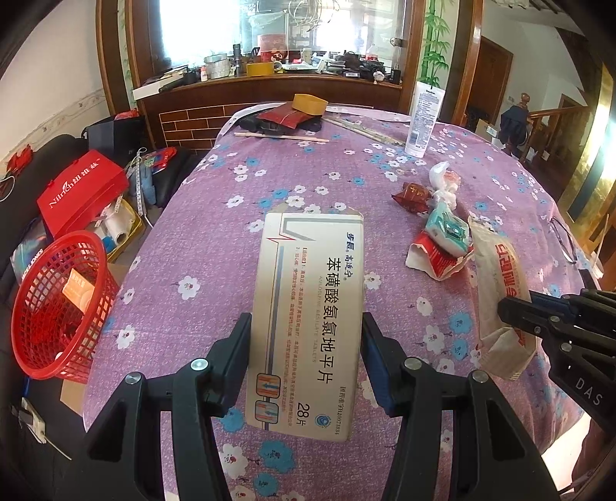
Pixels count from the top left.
is there a white medicine box here
Reply YES or NO.
YES.

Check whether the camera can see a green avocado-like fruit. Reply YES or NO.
NO.

